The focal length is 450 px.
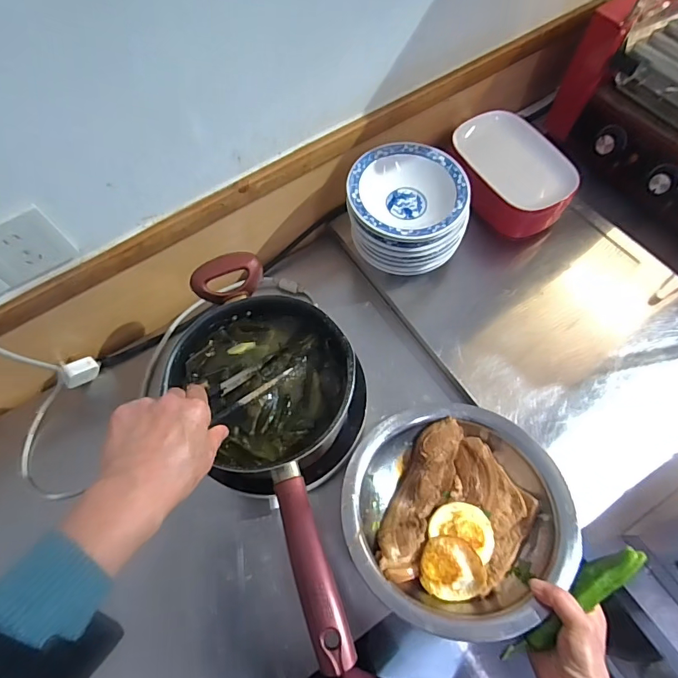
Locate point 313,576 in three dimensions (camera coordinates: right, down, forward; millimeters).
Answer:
(-23, 220, 412)

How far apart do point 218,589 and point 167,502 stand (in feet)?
1.022

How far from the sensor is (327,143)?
631mm

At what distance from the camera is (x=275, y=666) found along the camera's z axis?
1.768 feet

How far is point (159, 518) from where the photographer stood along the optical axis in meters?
0.332

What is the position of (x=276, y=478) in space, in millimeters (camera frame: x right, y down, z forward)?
(-67, 150, 478)

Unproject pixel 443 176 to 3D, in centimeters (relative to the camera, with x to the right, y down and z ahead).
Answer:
(14.7, -22.9, 62.6)

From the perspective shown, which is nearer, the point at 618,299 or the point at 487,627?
the point at 487,627

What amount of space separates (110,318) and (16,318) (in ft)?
0.461

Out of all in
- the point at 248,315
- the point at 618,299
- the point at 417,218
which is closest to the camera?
the point at 248,315

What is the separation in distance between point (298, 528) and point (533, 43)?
75.9cm

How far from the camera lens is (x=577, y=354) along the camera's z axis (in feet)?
2.106

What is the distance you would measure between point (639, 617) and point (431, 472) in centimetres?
30.6

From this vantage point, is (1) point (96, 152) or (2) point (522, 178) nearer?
(2) point (522, 178)

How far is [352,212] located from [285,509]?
1.280ft

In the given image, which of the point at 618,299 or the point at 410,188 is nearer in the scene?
the point at 410,188

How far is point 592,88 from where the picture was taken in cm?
69.6

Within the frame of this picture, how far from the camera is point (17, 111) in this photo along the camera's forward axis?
679mm

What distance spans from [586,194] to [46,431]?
0.978 metres

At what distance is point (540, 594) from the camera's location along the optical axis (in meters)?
0.457

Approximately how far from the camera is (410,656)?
113.4cm

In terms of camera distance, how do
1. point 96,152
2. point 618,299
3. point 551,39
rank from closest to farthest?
point 551,39, point 96,152, point 618,299

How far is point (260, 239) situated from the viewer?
0.746 m
